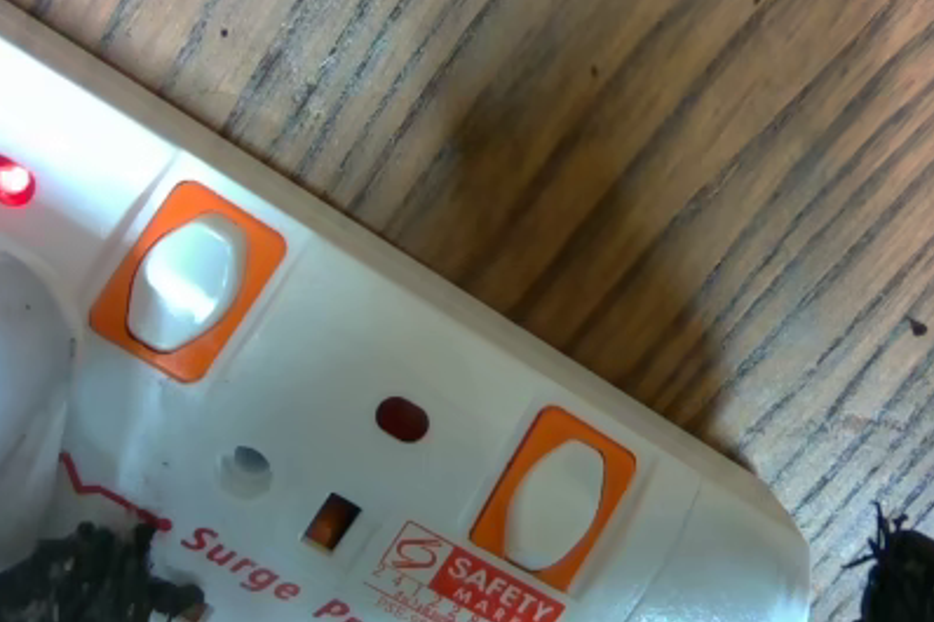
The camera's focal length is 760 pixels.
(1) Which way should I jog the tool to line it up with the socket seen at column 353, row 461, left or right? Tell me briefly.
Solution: Left.
